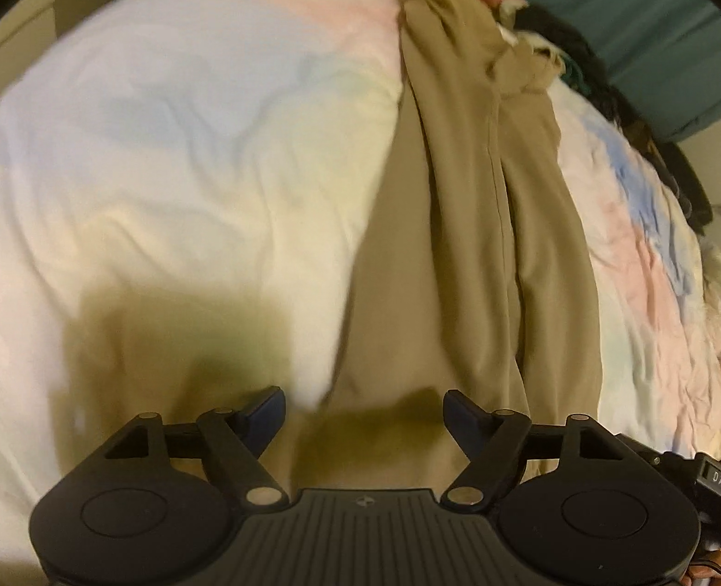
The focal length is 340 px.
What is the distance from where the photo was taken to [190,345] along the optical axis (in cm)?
13.1

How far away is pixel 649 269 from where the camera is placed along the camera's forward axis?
0.375 meters

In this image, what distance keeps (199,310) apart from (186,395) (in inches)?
1.44

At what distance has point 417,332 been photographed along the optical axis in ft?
0.565

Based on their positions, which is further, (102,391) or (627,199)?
(627,199)

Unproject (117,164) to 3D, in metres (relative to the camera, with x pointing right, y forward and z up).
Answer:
(-0.123, 0.134, 0.067)

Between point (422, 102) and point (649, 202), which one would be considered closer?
point (422, 102)

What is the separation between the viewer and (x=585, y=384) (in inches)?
8.16

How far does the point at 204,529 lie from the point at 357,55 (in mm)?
308

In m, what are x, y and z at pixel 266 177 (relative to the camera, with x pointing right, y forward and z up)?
(-0.048, 0.164, 0.059)

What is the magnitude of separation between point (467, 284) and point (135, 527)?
18.2cm

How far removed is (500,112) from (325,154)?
0.213 meters

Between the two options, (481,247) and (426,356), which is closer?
(426,356)

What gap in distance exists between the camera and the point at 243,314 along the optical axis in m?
0.143

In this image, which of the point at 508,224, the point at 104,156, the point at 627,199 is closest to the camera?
the point at 104,156

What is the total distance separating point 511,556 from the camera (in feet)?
0.133

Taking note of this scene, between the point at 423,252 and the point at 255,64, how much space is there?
173mm

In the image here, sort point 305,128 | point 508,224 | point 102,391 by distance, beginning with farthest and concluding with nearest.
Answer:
point 508,224, point 305,128, point 102,391

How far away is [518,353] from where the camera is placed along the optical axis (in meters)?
0.200

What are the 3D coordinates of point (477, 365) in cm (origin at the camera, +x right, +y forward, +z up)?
(6.2, 17.3, -3.8)

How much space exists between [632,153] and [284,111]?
753 millimetres

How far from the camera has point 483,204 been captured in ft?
0.722

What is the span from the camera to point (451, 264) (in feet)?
0.623
